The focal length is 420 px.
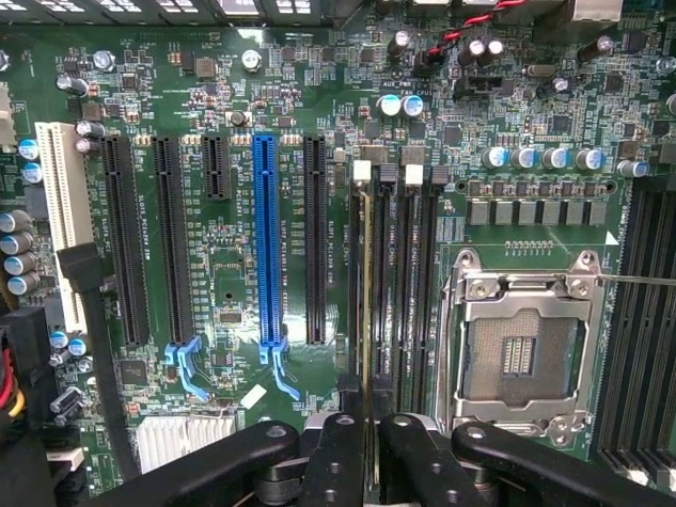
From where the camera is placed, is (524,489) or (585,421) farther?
(585,421)

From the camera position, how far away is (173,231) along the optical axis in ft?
0.590

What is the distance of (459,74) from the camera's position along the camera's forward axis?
6.80 inches

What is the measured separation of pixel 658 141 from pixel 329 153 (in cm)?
14.3

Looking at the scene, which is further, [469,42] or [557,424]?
[557,424]

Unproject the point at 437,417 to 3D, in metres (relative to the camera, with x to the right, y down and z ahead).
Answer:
(0.049, 0.081, 0.205)

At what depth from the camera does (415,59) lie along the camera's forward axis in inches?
6.64

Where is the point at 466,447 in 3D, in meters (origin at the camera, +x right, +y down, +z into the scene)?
(0.029, 0.044, 0.094)

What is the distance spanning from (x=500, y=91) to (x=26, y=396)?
0.779ft

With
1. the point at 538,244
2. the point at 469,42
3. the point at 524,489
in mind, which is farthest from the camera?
the point at 538,244

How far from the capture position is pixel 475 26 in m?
0.167

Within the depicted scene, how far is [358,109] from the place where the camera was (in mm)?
175

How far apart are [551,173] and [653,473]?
15.5 cm

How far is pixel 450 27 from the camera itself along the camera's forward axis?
0.169m

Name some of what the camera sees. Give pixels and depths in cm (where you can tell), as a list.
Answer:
- ram (366, 306)
- CPU socket (521, 349): 19.8 cm

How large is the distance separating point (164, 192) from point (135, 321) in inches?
2.33

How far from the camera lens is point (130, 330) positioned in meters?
0.184

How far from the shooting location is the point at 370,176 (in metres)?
0.162
